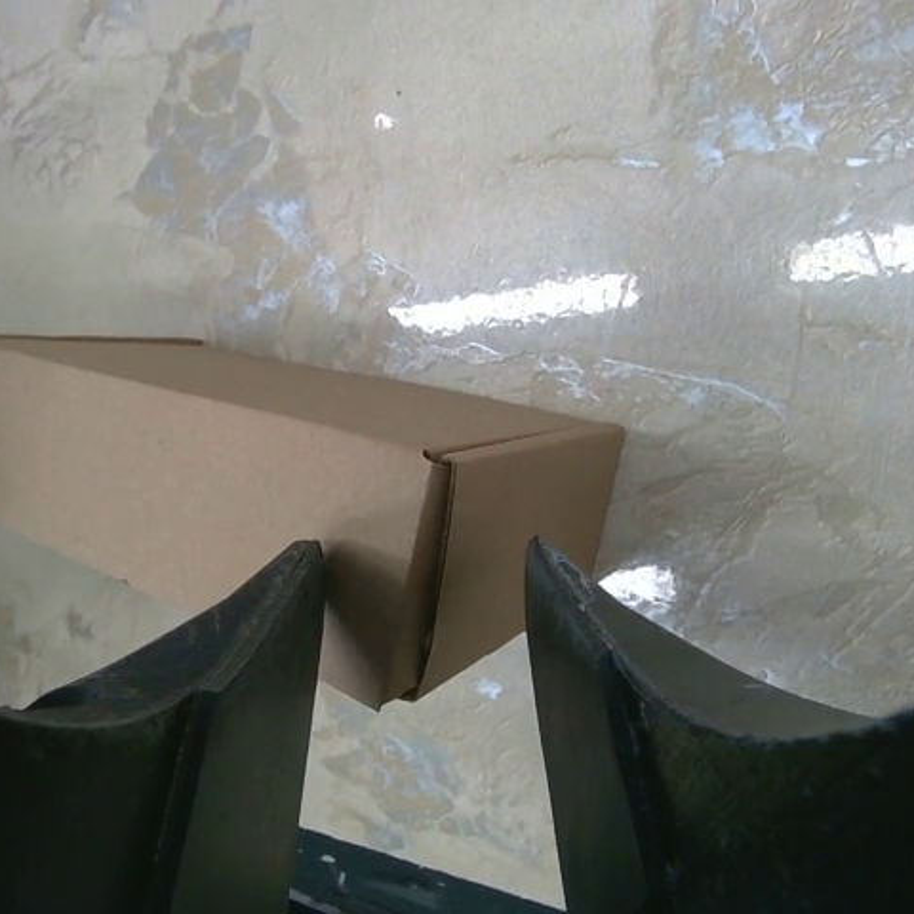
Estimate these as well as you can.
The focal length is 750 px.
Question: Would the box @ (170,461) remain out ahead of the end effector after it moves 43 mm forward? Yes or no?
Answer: no

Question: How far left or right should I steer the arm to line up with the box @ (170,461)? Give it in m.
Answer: left: 0.060

